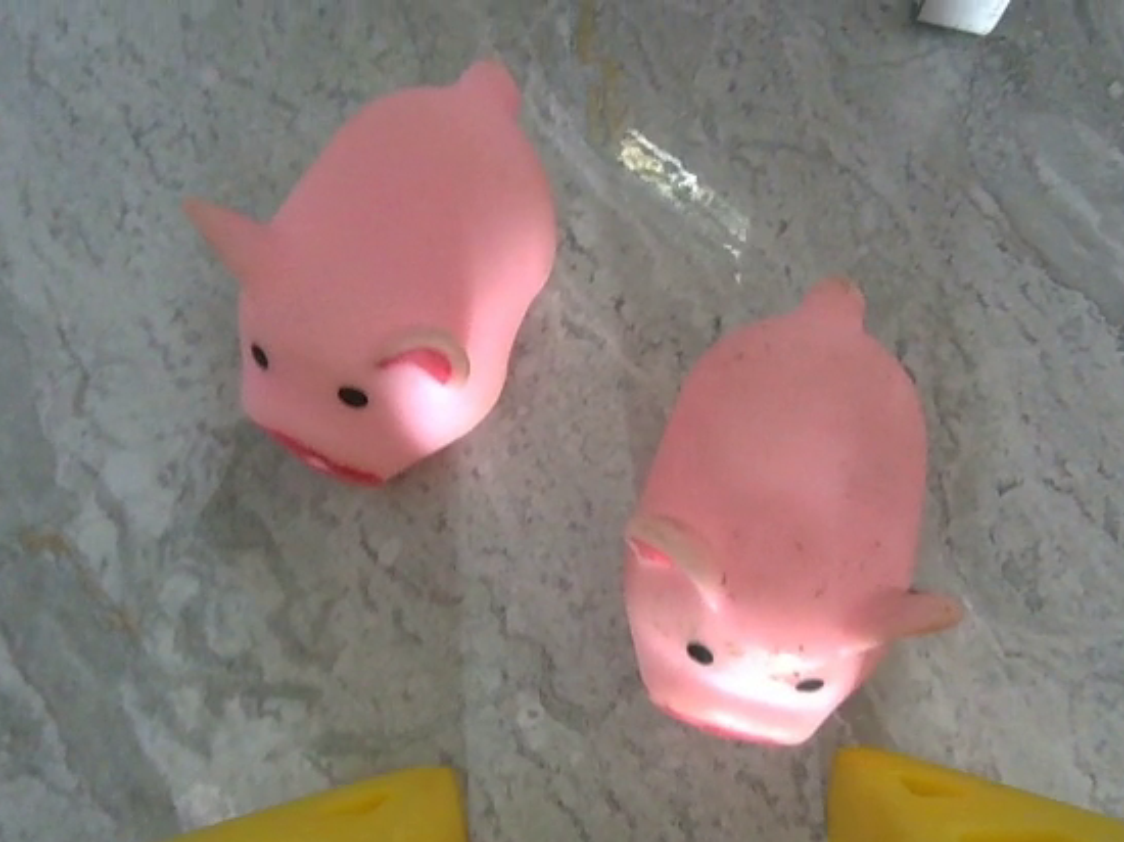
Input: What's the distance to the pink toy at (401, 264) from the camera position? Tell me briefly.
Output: 8 centimeters from the camera.
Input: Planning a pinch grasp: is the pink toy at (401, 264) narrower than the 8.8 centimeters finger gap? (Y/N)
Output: Y
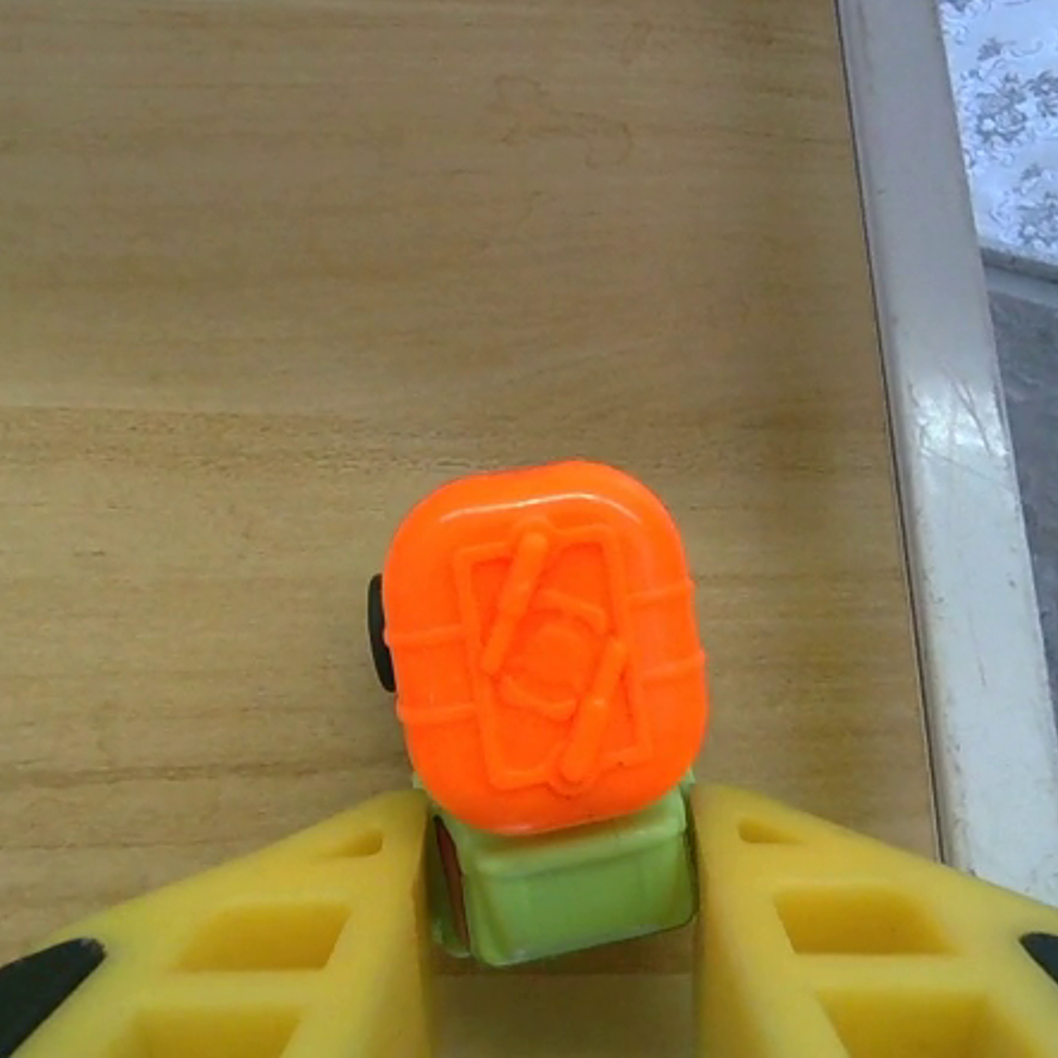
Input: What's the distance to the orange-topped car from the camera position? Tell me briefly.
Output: 7 centimeters from the camera.
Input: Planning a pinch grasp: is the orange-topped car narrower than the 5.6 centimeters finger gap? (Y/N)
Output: Y
